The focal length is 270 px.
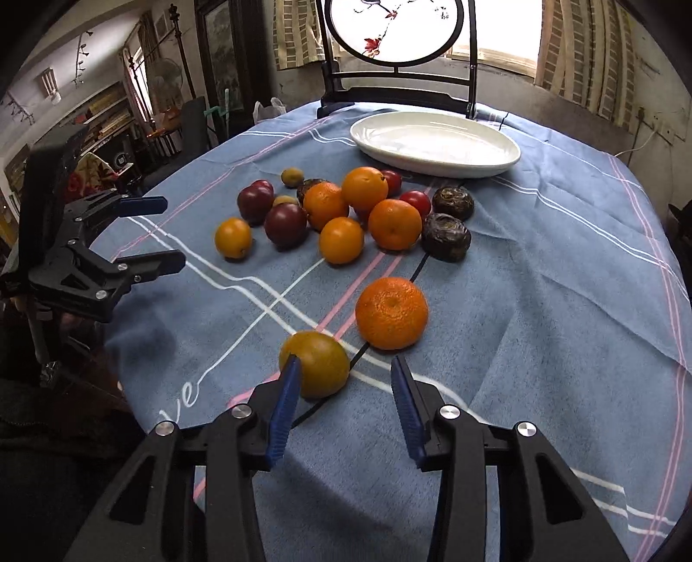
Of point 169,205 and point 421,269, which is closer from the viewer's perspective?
point 421,269

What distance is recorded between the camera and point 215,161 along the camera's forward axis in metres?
0.42

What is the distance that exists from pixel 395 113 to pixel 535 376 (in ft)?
1.52

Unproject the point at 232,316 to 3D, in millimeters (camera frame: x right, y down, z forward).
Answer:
(-87, 16, 188)

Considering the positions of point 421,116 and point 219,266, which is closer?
point 219,266

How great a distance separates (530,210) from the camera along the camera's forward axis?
24.3 cm

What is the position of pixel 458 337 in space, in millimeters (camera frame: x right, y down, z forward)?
(72, 28, 162)

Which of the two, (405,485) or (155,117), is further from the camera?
(155,117)

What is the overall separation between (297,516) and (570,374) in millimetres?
190

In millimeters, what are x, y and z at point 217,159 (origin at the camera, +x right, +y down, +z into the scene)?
(-255, -263, 426)

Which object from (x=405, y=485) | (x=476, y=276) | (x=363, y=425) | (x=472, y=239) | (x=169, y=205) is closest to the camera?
(x=405, y=485)

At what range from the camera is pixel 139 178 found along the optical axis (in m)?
2.36

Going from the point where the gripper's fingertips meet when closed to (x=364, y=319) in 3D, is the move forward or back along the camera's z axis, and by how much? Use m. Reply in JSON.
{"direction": "forward", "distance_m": 0.025}

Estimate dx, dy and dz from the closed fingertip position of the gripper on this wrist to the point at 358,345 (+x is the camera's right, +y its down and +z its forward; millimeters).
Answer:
(6, -4, 40)

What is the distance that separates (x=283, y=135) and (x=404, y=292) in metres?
0.47

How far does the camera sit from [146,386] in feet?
0.49

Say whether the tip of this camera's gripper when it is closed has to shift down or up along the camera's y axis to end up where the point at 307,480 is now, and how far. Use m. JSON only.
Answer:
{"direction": "down", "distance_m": 0.060}

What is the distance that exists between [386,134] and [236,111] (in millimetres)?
1575

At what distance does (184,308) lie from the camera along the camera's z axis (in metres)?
0.20

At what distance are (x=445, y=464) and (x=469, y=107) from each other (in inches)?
22.08

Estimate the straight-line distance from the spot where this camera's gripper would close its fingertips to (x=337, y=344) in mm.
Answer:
16

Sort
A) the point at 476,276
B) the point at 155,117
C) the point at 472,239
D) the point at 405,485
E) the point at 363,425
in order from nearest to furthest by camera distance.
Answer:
the point at 405,485 < the point at 363,425 < the point at 476,276 < the point at 472,239 < the point at 155,117

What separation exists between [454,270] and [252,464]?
0.19 meters

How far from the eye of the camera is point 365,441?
12.6 centimetres

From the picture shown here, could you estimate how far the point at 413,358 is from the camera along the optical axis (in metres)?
0.16

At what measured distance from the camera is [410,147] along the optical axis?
1.131 ft

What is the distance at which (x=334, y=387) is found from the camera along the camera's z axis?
0.14 metres
